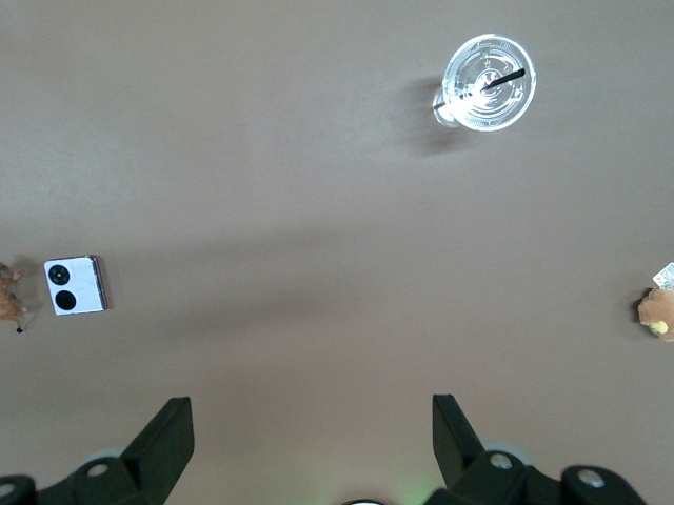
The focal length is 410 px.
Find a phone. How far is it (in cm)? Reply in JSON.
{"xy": [76, 286], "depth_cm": 60.5}
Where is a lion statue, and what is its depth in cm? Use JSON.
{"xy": [12, 300], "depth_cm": 61.0}
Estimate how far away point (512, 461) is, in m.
0.103
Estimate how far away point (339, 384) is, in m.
0.650
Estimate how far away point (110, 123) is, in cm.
57.6
